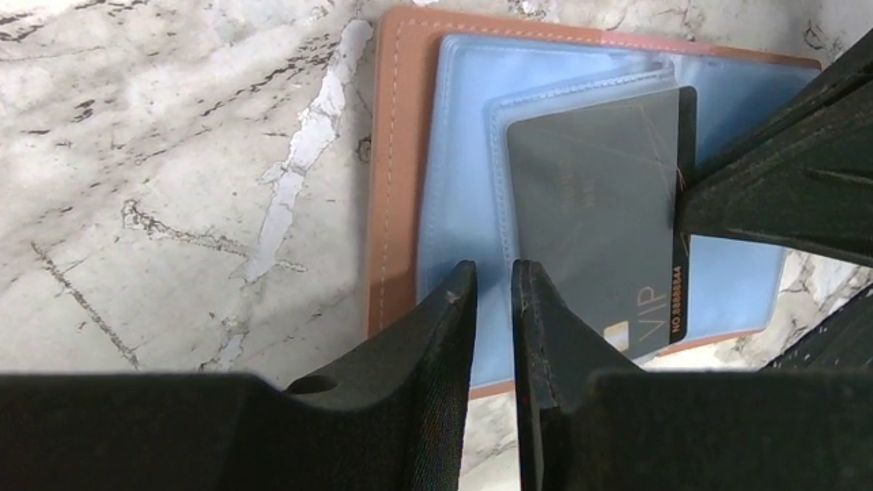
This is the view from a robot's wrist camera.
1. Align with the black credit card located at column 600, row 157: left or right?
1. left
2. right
2.
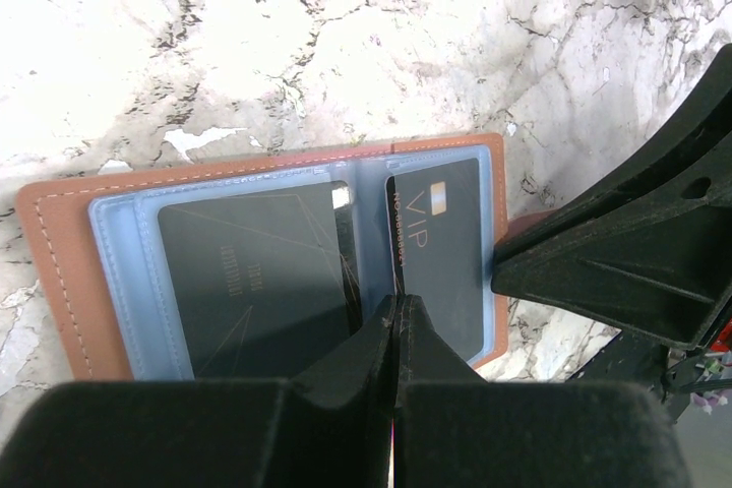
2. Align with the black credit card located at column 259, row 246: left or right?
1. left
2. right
1.
